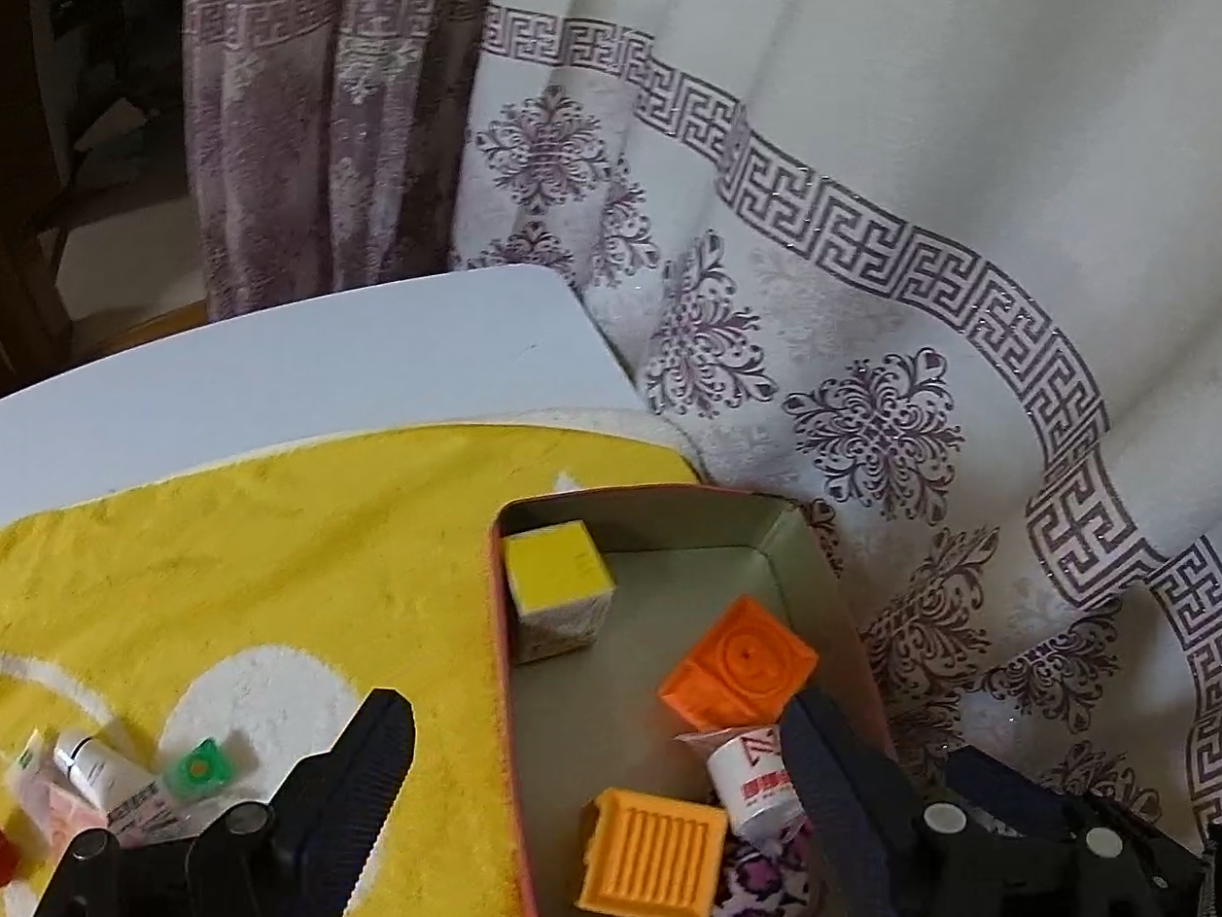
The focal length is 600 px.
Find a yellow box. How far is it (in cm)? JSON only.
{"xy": [557, 575], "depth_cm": 27.9}
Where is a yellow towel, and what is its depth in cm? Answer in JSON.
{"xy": [227, 597], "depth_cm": 29.3}
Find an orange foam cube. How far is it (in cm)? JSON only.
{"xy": [654, 851], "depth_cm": 21.9}
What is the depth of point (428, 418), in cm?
39.0
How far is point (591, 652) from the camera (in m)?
0.319
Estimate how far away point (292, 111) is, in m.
0.390
